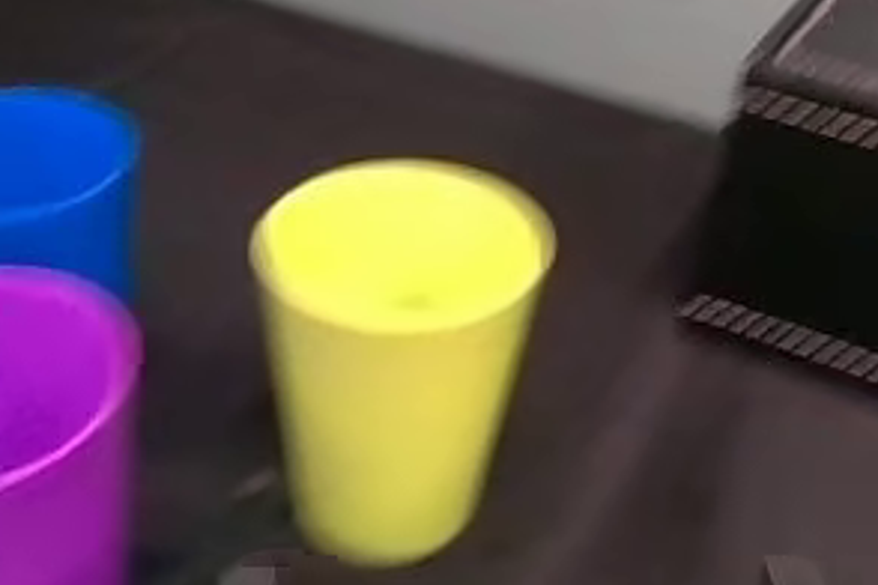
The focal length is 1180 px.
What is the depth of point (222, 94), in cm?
49.5
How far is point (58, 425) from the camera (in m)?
0.25
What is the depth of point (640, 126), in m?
0.50
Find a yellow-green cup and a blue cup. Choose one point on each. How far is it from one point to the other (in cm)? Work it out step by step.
Yellow-green cup: at (404, 267), depth ≈ 29.8 cm
Blue cup: at (4, 174), depth ≈ 31.4 cm
Offset in the image plane ≈ 11.0 cm
Depth offset = 31.4 − 29.8 = 1.6 cm
Total distance = √(offset in the image plane² + depth offset²) = √(11.0² + 1.6²) = 11.1 cm
